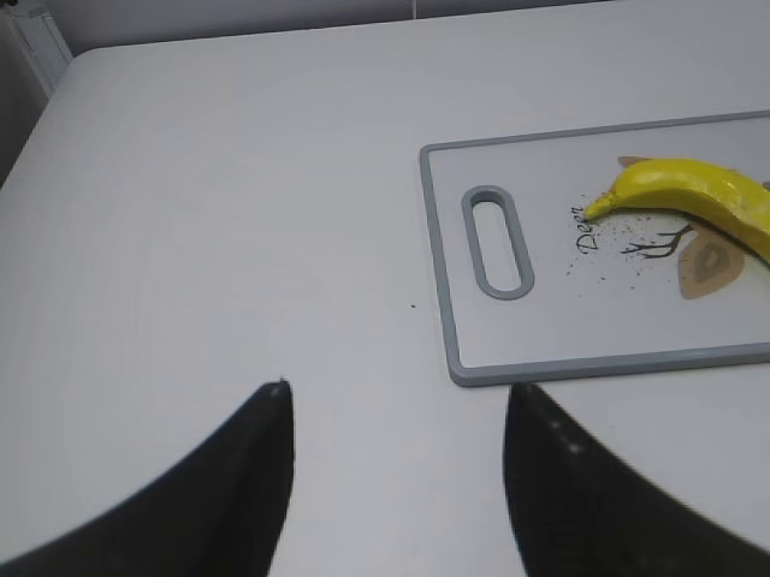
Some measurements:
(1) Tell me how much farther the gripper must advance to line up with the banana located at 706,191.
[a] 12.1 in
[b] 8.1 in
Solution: a
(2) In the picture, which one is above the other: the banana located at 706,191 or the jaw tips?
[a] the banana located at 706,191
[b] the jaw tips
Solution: a
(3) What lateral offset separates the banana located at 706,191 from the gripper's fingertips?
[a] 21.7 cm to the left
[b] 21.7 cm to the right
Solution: b
